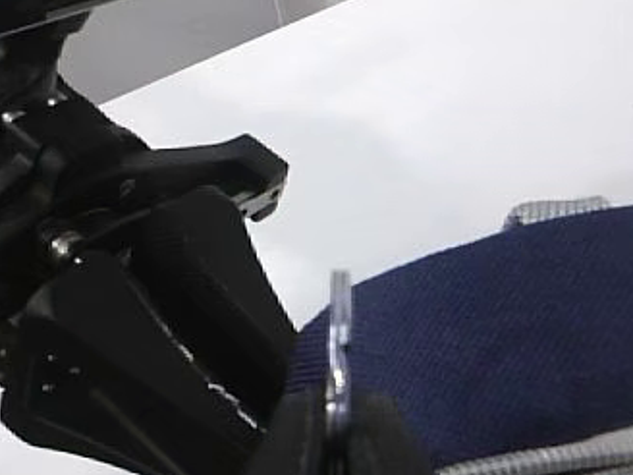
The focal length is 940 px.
depth from camera for the spot at (365,246)
(1) 559 mm
(2) 331 mm
(1) 559 mm

Find which of the spot at (390,192) and the spot at (76,111) lies farther from the camera.
(1) the spot at (76,111)
(2) the spot at (390,192)
(2) the spot at (390,192)

By how much does the camera's distance to the spot at (369,255) exceed its distance to the spot at (27,74)?
(1) 178 mm
(2) 316 mm
(3) 100 mm
(4) 57 mm
(2) 316 mm

How far off is the spot at (27,74) from the spot at (76,111)?
16 mm

